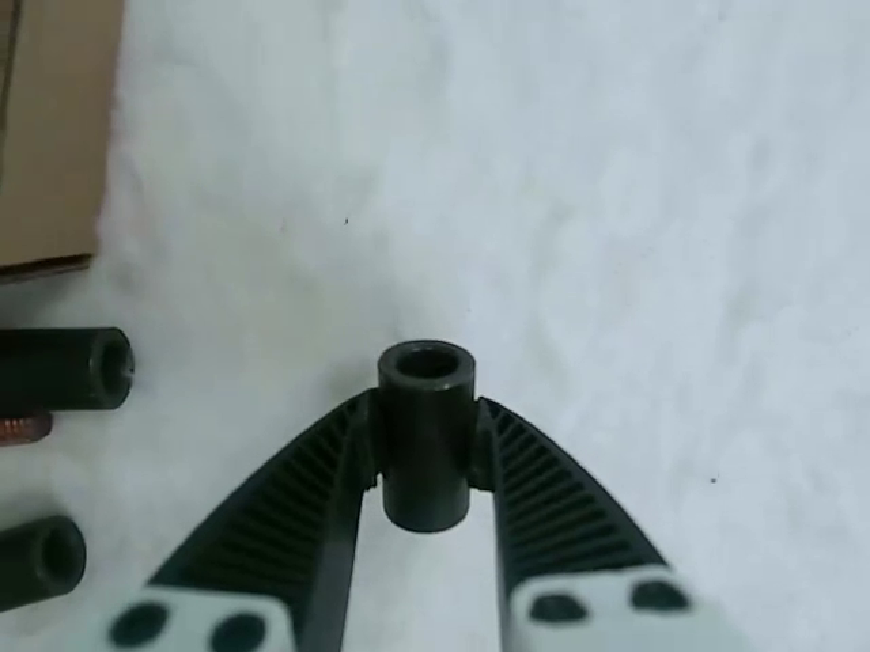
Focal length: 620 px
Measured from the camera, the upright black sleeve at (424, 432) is 11.7 cm away.
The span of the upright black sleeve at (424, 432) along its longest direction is 3.9 cm.
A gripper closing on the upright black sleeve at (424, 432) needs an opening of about 1.7 cm.
